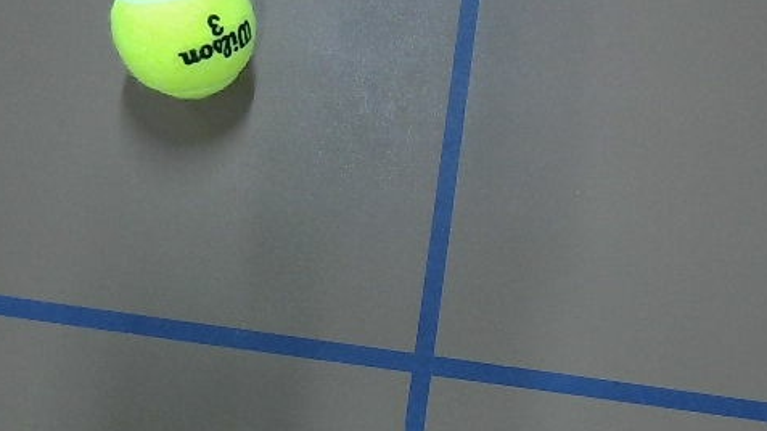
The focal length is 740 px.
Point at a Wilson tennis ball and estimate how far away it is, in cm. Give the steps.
Position in the image: (182, 10)
Edges: (111, 25), (254, 25)
Size in pixels = 254 - 111 = 143 px
Real size ~ 6.7 cm
Depth = focal length * real size / size in pixels = 740 * 6.7 / 143 = 34.7 cm
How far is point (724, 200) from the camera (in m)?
0.41
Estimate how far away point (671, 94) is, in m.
0.42
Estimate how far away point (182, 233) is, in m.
0.39
